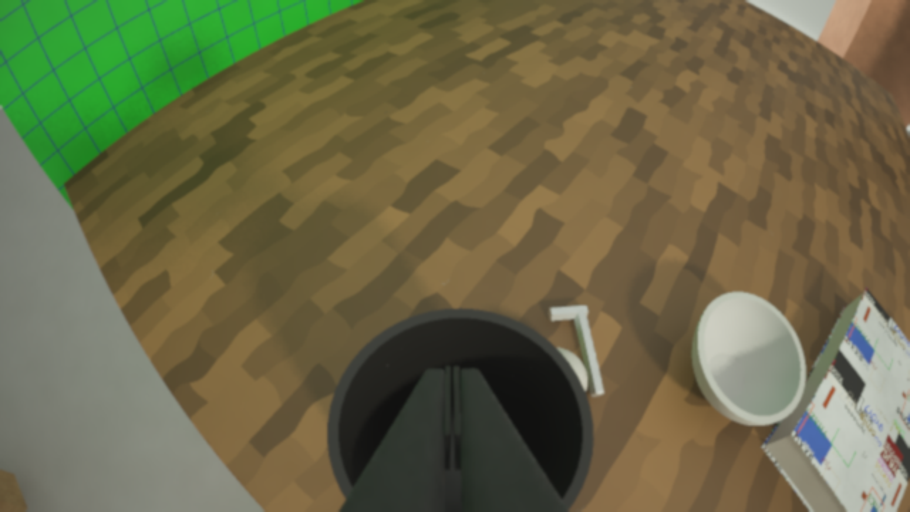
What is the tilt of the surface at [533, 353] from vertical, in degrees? 1
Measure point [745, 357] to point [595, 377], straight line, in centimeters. 12.2
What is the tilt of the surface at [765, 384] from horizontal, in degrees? 46
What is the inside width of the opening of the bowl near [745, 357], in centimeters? 8.2
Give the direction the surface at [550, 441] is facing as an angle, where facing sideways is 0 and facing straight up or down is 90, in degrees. 3
